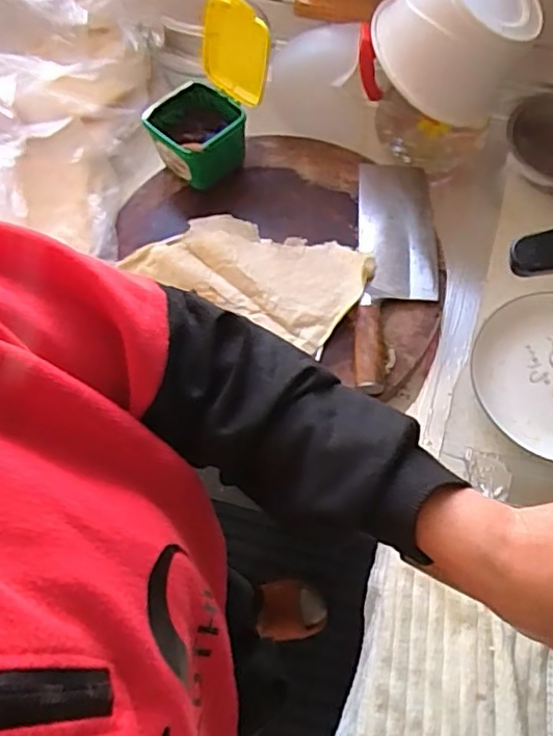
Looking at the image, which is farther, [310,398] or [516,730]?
[516,730]

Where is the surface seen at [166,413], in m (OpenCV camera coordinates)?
(-0.059, 0.024, 0.358)

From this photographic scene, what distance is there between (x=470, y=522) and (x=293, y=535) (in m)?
1.143

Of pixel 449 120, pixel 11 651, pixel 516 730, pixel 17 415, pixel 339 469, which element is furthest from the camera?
pixel 449 120

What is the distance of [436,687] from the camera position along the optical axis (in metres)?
0.577

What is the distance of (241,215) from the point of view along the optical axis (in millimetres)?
752

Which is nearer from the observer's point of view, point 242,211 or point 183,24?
point 242,211

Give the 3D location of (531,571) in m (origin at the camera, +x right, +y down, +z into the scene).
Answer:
(0.132, 0.104, 0.318)

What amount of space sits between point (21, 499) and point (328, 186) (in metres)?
0.627

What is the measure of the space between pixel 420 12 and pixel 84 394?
56.3 centimetres

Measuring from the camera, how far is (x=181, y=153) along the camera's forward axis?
0.729m

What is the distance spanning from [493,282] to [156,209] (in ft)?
1.375

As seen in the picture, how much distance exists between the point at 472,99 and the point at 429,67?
59 millimetres

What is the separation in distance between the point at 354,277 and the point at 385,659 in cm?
39.2

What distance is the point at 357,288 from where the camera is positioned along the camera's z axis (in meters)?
0.701

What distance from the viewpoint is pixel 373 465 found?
1.114 feet

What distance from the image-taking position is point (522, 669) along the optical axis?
56.5 centimetres

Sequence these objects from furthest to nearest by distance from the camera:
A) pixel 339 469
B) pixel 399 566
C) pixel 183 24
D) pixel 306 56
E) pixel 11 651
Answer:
pixel 183 24, pixel 306 56, pixel 399 566, pixel 339 469, pixel 11 651

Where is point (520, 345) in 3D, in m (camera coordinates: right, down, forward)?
(0.282, -0.026, 0.705)

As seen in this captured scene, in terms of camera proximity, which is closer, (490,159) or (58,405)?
(58,405)

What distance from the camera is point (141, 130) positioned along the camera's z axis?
33.28 inches

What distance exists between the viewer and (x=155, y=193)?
0.801 m

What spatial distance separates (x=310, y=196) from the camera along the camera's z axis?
780 mm
